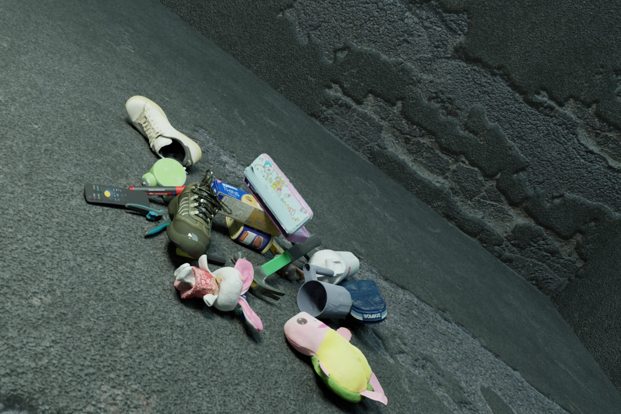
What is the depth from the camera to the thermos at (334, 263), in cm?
140.7
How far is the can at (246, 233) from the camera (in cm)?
130.5
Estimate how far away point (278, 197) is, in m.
1.171
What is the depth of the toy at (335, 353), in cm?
103.5
